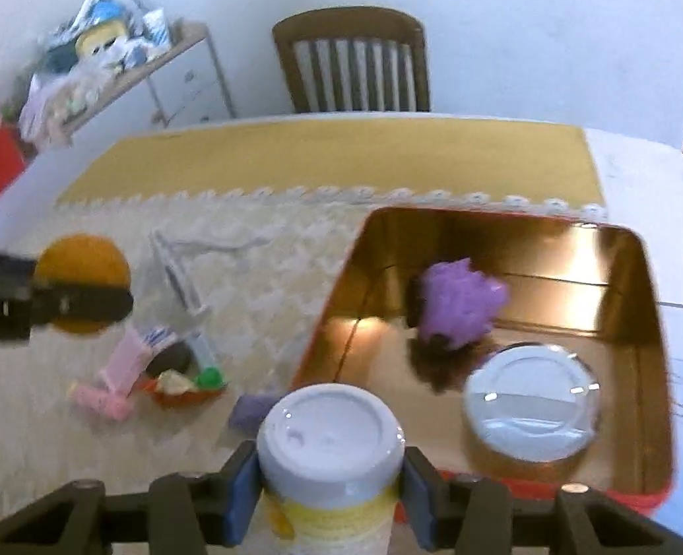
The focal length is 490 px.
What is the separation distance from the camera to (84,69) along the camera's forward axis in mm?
909

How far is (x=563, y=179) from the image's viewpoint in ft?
1.397

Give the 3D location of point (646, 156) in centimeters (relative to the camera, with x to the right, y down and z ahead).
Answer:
(32.6, -14.0, 44.5)

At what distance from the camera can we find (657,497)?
155 millimetres

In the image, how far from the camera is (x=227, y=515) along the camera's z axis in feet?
0.282

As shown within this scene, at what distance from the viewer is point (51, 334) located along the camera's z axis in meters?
0.394

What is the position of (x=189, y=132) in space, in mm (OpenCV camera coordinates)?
(-219, -216, 671)

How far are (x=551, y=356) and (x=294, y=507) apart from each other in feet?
0.623

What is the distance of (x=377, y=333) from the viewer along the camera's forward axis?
32.5cm

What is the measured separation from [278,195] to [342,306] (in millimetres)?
227

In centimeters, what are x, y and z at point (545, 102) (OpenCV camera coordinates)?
(51.5, -45.8, 112.3)

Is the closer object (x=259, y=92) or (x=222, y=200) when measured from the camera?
(x=222, y=200)

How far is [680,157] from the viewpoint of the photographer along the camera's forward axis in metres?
0.438

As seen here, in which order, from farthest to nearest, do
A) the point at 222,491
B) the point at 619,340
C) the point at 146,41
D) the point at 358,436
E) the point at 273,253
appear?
the point at 146,41
the point at 273,253
the point at 619,340
the point at 358,436
the point at 222,491

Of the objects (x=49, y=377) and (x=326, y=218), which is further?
(x=326, y=218)

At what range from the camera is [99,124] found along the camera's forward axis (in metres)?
0.881

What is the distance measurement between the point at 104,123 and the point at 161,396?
2.667ft

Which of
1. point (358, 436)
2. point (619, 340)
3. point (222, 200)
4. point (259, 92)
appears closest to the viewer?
point (358, 436)

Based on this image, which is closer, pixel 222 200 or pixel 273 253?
pixel 273 253

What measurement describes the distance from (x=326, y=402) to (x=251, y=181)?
42.2 centimetres

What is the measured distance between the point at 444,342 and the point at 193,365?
17.3 cm

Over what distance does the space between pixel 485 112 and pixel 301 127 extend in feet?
2.550

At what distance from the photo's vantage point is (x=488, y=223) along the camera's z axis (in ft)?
1.006
